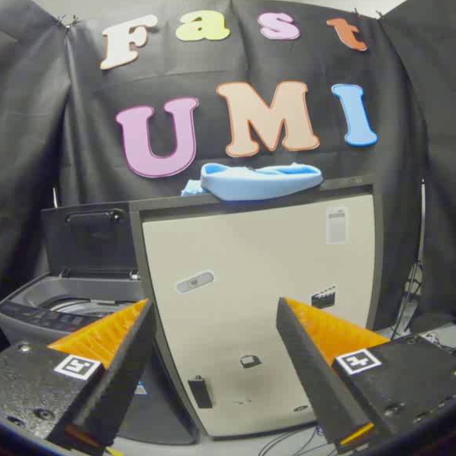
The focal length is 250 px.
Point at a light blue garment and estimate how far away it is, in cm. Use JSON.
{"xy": [236, 183], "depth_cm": 32.4}
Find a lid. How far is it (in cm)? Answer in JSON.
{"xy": [87, 229], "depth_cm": 60.8}
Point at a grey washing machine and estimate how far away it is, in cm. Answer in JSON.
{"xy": [87, 288], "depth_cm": 56.6}
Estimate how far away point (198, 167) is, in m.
0.828
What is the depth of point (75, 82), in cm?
81.2
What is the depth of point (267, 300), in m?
0.334
